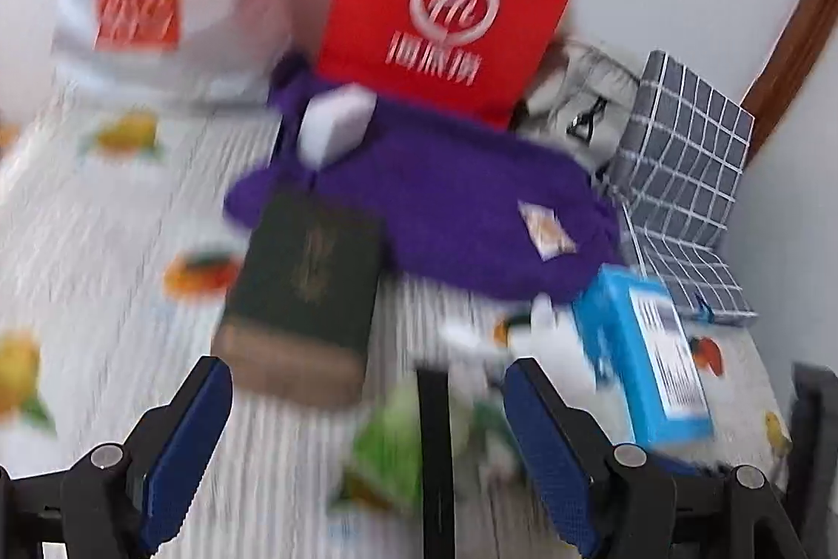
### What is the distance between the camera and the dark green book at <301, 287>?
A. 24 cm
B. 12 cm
A

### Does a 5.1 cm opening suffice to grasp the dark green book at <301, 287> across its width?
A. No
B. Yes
A

